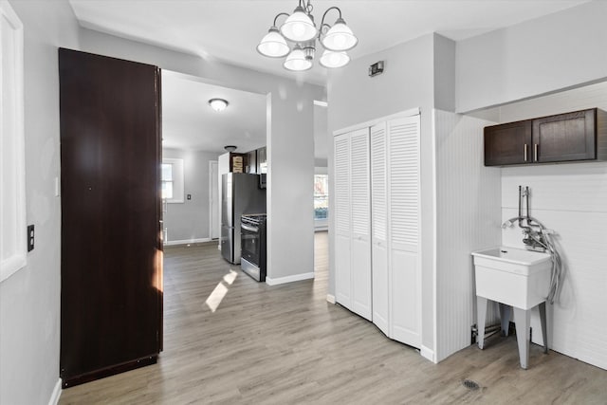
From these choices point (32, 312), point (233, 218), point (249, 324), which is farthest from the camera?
point (233, 218)

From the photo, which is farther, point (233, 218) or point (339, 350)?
point (233, 218)

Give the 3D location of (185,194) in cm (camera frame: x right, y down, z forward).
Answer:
(-335, -22, 842)

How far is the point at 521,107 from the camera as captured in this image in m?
2.79

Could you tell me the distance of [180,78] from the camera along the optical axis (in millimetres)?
3553

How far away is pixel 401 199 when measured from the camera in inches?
105

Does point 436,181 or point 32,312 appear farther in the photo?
point 436,181

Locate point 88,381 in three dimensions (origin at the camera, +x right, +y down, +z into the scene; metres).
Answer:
(-1.55, 1.30, 2.15)

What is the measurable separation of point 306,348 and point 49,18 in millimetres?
3037

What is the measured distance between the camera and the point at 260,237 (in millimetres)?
4574

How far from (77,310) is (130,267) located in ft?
1.38

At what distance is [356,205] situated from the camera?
10.5 feet

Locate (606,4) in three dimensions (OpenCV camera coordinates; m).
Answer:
(2.01, -1.31, 1.97)

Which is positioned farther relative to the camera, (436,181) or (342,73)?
(342,73)

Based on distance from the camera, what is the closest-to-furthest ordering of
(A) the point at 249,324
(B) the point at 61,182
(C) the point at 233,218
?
(B) the point at 61,182 < (A) the point at 249,324 < (C) the point at 233,218

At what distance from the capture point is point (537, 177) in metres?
2.71

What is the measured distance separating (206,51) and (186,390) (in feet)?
10.8

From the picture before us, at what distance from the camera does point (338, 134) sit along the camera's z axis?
3.48 meters

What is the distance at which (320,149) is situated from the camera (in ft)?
28.1

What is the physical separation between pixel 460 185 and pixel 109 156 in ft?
9.41

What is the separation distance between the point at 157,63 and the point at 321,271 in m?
3.77

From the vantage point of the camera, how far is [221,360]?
2.43m

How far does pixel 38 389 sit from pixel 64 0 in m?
2.72
